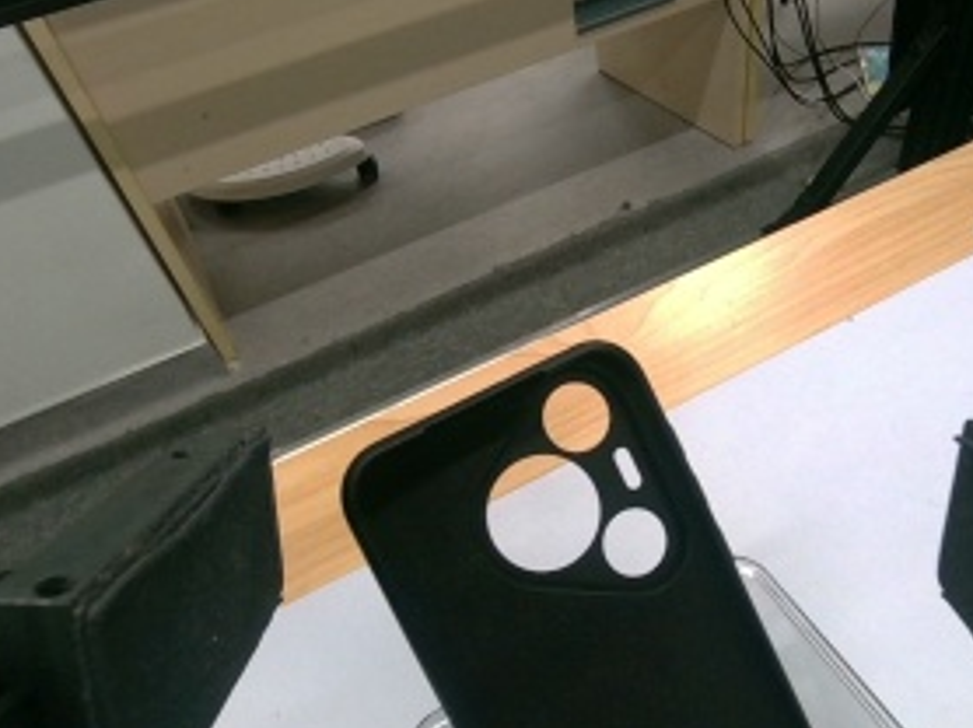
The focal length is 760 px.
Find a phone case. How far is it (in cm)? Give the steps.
Location: (596, 656)
Endpoints: (450, 715), (737, 577)
Size in the image = √((737 − 450)² + (715 − 577)²) = 318 px
Physical size ≈ 7.8 cm
Distance = focal length × physical size / size in the image = 760 × 7.8 / 318 = 18.6 cm
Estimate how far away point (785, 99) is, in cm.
174.7
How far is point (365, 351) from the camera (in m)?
1.380
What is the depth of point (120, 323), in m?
1.250
